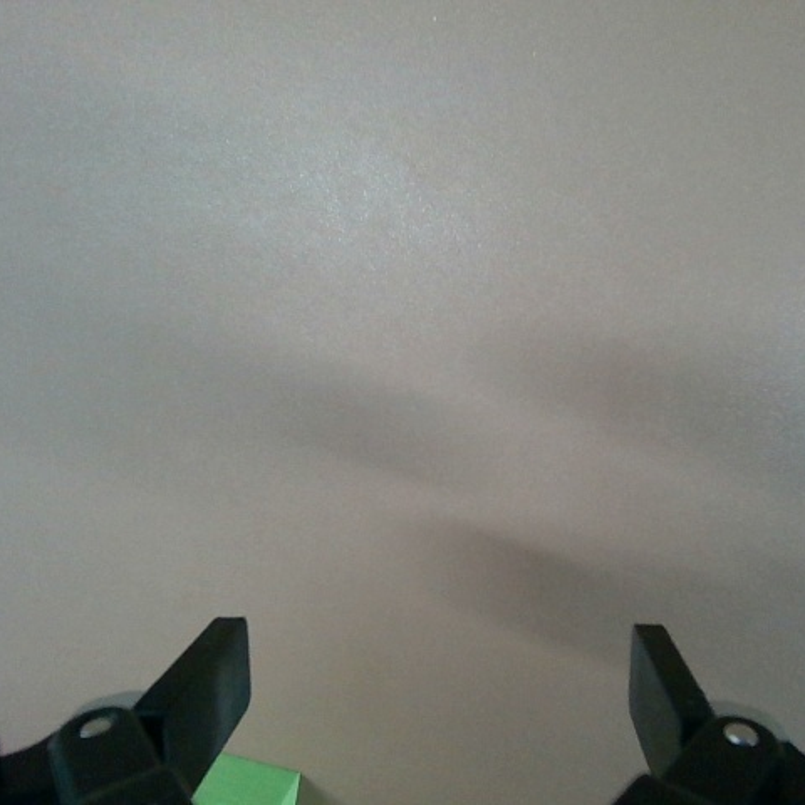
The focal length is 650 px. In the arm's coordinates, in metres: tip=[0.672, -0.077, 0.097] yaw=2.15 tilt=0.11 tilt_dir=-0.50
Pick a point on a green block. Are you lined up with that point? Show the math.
Green block: at (235, 780)
Spot straight below the gripper: (481, 527)
Gap right in the picture ≈ -0.111 m
Gap up in the picture ≈ -0.116 m
Picture right, in the arm's axes = (cos(yaw), sin(yaw)) = (cos(2.15), sin(2.15)) = (-0.547, 0.837)
Picture up, in the arm's axes = (-sin(yaw), cos(yaw)) = (-0.837, -0.547)
Move = gap right × picture right + gap up × picture up = -0.111 × (-0.547, 0.837) + (-0.116) × (-0.837, -0.547) = (0.158, -0.029) m
Target = tip + move = (0.672, -0.077) + (0.158, -0.029) = (0.830, -0.106) m
Distance to move = √(0.158² + (-0.029)²) = 0.161 m
Lined up (within 0.02 m)? 0.161 ≥ 0.02, so no
